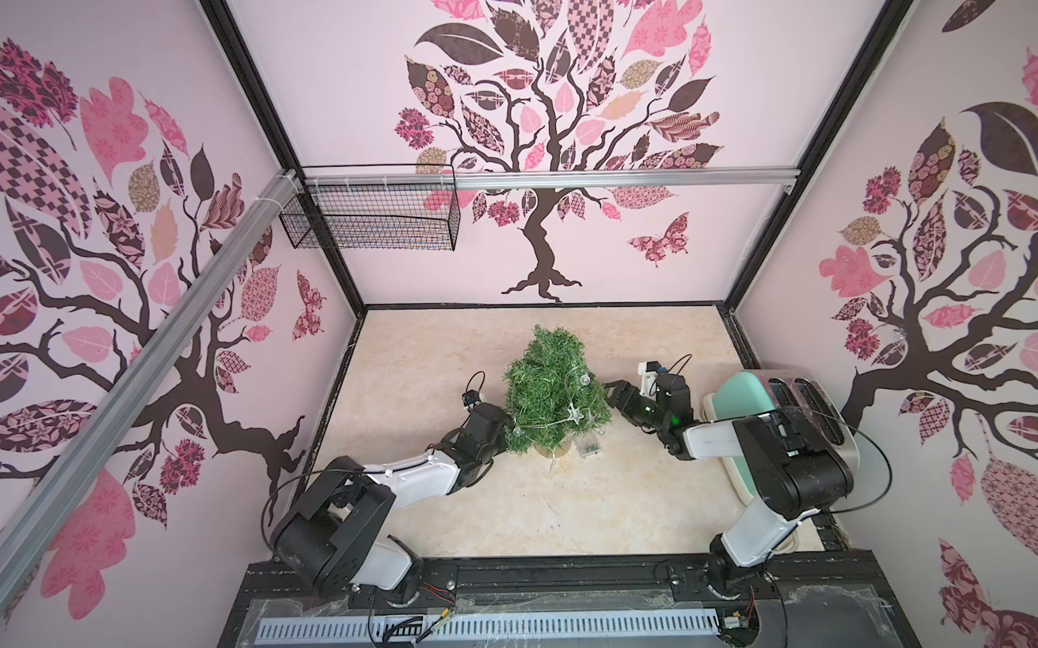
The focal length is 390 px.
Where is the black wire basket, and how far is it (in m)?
(426, 217), 0.817 m
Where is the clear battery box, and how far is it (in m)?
(590, 446), 0.930 m
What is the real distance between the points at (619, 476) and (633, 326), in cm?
47.6
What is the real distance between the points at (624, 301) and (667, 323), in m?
0.159
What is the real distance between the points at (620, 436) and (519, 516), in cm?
30.6
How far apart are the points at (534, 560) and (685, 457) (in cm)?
36.5
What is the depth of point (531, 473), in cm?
89.9
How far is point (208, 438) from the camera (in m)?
0.690
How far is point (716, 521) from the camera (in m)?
0.832
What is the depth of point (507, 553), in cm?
79.2
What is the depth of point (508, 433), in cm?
75.4
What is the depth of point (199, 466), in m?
0.671
